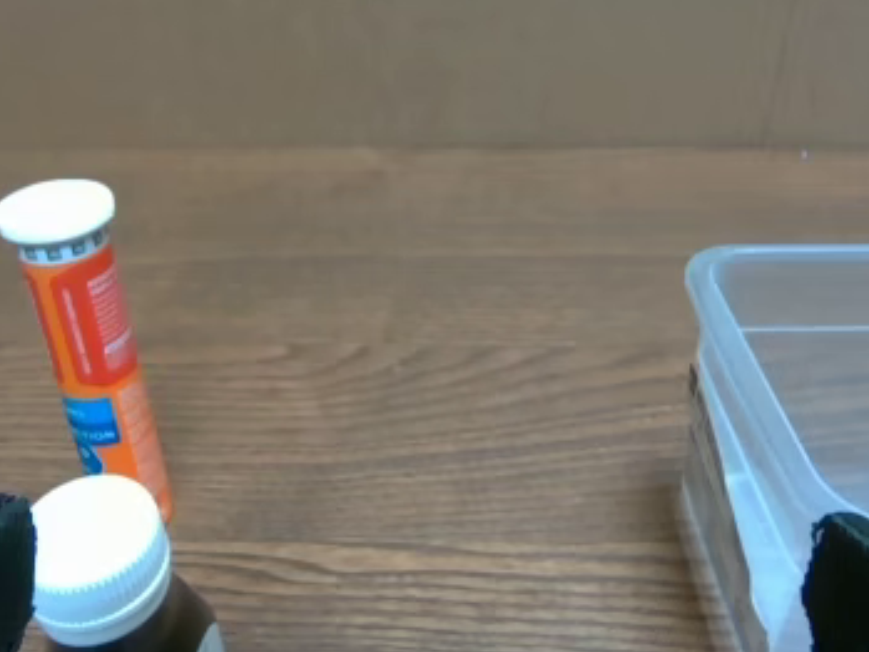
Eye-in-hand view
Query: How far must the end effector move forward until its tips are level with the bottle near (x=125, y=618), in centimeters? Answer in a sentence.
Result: In the gripper's forward direction, the gap from the tips to the bottle near (x=125, y=618) measures 4.4 centimeters.
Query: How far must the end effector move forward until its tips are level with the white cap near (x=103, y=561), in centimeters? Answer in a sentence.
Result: In the gripper's forward direction, the gap from the tips to the white cap near (x=103, y=561) measures 4.8 centimeters.
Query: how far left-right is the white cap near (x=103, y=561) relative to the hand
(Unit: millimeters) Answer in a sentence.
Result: In the left-right direction, the white cap near (x=103, y=561) is displaced from the claw by 63 millimeters left.
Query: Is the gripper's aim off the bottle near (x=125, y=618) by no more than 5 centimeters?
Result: no
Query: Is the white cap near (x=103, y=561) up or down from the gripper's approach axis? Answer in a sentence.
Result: To aim directly at the white cap near (x=103, y=561), the end effector must shift, in its own frame, down.
